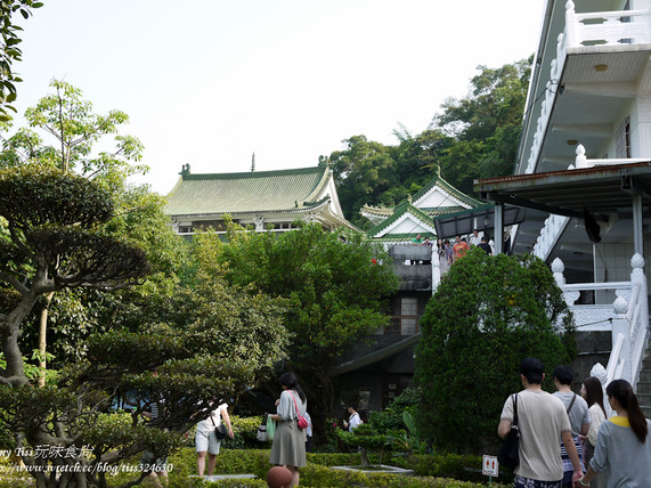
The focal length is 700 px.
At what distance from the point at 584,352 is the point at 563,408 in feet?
17.3

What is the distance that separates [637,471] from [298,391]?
4.26 metres

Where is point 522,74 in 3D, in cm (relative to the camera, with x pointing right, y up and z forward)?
(1566, 1344, 5495)

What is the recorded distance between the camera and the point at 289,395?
793 centimetres

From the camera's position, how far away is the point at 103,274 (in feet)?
30.6

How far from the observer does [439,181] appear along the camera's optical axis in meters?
41.7

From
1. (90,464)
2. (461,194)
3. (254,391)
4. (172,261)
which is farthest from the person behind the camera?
(461,194)

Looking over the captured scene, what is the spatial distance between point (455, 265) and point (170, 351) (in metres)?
4.02

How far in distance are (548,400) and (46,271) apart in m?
6.41

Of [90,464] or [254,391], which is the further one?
[254,391]

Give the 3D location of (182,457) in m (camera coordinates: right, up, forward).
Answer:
(-2.63, -3.95, 12.94)

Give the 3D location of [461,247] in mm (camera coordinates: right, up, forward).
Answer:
(3974, -117, 20307)

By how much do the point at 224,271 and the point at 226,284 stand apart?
6.45ft

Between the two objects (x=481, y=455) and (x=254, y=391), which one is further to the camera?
(x=254, y=391)

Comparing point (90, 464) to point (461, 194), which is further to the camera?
point (461, 194)

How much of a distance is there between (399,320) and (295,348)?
236 inches

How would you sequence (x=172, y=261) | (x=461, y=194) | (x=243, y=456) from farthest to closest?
(x=461, y=194)
(x=172, y=261)
(x=243, y=456)

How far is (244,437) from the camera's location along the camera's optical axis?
62.8ft

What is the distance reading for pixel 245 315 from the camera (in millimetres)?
17721

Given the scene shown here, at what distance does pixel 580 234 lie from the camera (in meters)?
16.0

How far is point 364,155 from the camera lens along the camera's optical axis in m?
61.0

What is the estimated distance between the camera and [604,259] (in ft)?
47.8

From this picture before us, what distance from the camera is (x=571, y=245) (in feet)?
56.1
